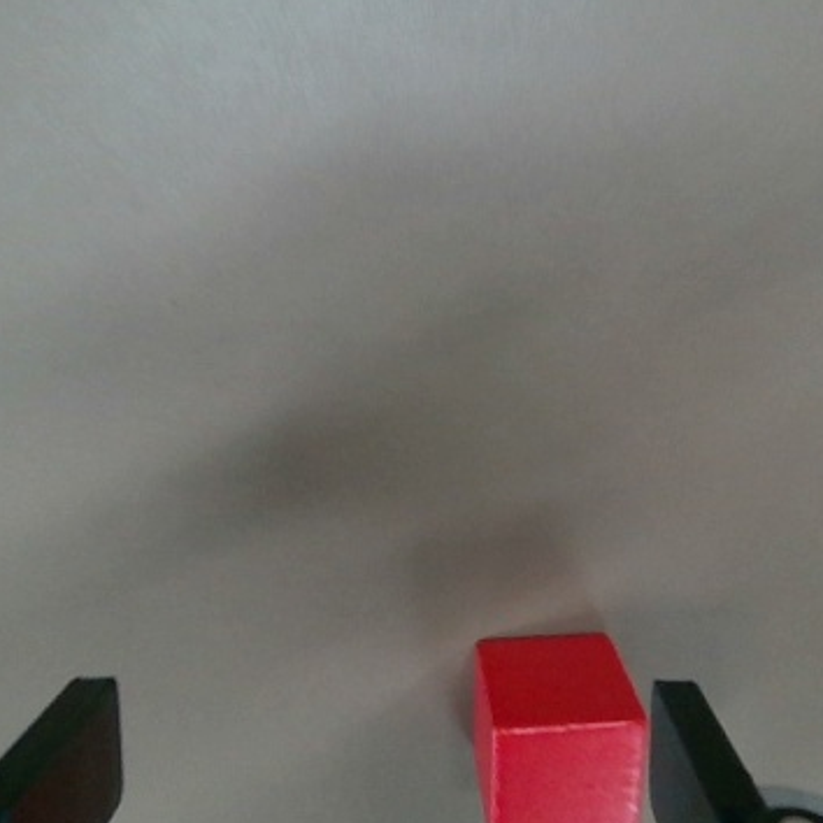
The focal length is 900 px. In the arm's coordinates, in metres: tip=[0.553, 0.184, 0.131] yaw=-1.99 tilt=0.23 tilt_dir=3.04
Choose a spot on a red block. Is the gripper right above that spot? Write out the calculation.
Red block: at (559, 740)
Going straight down, the gripper lands at: (380, 424)
Offset right in the image ~ 0.052 m
Offset up in the image ~ -0.093 m
Image right, in the arm's axes = (cos(yaw), sin(yaw)) = (cos(-1.99), sin(-1.99)) = (-0.407, -0.913)
Image up, in the arm's axes = (-sin(yaw), cos(yaw)) = (0.913, -0.407)
Move = offset right * image right + offset up * image up = 0.052 * (-0.407, -0.913) + (-0.093) * (0.913, -0.407) = (-0.106, -0.010) m
New position = tip + move = (0.553, 0.184) + (-0.106, -0.010) = (0.447, 0.174) m
Distance to move = sqrt((-0.106)**2 + (-0.010)**2) = 0.106 m
Lined up (within 0.02 m)? 0.106 >= 0.02, so no
